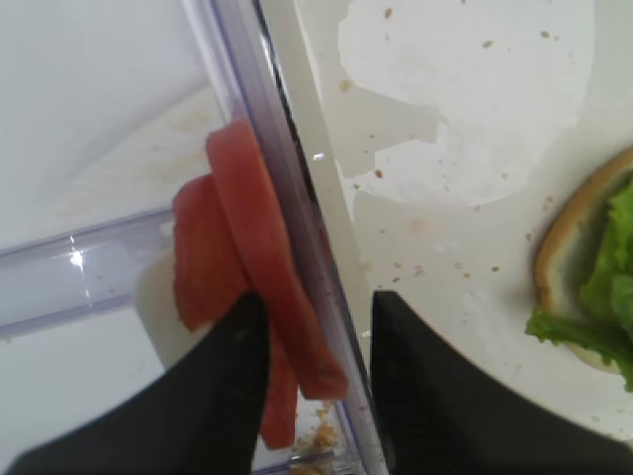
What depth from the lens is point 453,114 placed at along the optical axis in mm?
164

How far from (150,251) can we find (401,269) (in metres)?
0.095

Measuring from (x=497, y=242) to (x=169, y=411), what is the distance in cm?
14.6

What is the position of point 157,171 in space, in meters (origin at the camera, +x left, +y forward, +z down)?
(0.056, 0.170, -0.015)

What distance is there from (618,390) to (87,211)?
23.2 cm

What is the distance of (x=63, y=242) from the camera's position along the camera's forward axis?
7.06 inches

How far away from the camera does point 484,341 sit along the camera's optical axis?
0.201 meters

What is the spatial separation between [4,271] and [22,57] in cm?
8.0

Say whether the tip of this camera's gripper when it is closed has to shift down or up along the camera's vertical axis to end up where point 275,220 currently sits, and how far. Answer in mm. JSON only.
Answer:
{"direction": "up", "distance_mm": 27}

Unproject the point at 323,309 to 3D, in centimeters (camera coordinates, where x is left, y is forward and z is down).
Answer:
(-0.2, 19.3, 3.8)

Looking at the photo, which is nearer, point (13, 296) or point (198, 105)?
point (198, 105)

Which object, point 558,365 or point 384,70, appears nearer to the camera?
point 384,70

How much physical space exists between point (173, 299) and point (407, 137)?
93 millimetres

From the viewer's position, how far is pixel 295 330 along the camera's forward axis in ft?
0.371

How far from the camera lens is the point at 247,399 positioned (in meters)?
0.092

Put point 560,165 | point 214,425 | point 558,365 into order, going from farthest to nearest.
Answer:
point 558,365 → point 560,165 → point 214,425

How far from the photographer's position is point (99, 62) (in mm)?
155

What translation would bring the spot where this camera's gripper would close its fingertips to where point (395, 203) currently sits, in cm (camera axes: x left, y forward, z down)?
(-2.7, 5.5, -3.2)

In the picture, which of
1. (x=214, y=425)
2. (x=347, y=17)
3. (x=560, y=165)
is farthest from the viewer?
(x=560, y=165)

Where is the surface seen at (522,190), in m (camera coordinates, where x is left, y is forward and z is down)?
(-0.074, 0.175, -0.009)

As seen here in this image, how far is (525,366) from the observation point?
207 mm

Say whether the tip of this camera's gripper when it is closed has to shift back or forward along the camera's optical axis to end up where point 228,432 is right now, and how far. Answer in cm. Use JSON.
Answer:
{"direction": "back", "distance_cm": 4.7}

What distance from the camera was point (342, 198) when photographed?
0.175 metres

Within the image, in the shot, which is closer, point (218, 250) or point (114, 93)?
point (218, 250)

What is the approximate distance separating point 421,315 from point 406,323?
0.335 feet

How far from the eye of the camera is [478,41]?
0.155 metres

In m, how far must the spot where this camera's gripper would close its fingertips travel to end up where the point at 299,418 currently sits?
0.116
